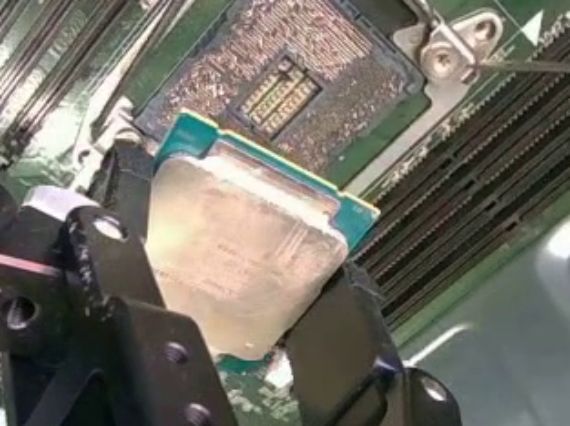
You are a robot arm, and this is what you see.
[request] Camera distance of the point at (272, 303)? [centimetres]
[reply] 15.1 cm
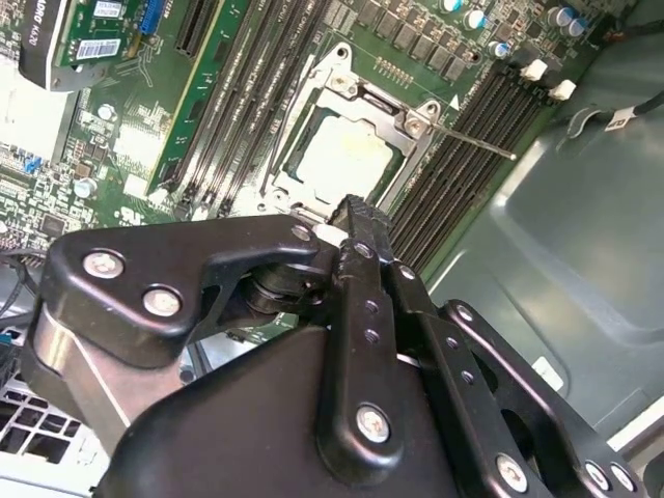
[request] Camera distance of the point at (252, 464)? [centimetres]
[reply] 5.5 cm
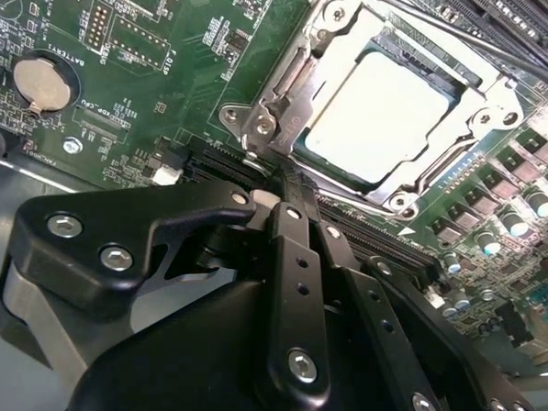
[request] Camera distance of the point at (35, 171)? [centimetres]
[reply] 15.5 cm
